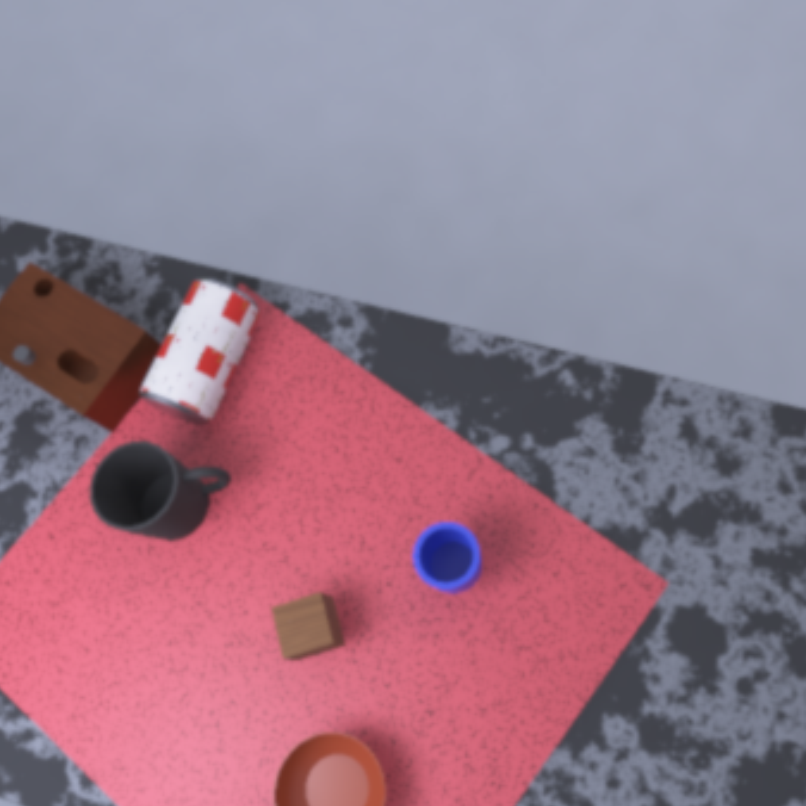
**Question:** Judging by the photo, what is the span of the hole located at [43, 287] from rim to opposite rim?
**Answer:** Roughly 20 mm.

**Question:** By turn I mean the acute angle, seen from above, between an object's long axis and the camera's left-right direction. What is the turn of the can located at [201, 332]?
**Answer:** Roughly 68 degrees.

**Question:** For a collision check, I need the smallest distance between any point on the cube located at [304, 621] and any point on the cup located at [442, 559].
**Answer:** Roughly 81 mm.

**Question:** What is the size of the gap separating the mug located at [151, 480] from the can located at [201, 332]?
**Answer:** Roughly 39 mm.

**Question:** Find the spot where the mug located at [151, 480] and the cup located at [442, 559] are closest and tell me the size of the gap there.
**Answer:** Roughly 177 mm.

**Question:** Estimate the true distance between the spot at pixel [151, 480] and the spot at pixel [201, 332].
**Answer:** Roughly 145 mm.

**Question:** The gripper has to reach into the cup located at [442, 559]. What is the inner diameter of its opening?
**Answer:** Roughly 44 mm.

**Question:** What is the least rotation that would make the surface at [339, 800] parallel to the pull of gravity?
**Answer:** Roughly 90 degrees.

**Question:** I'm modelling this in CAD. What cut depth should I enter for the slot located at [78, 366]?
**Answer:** Roughly 19 mm.

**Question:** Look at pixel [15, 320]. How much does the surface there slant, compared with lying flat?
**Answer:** Roughly 0 degrees.

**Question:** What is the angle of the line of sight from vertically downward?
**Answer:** Roughly 22 degrees.

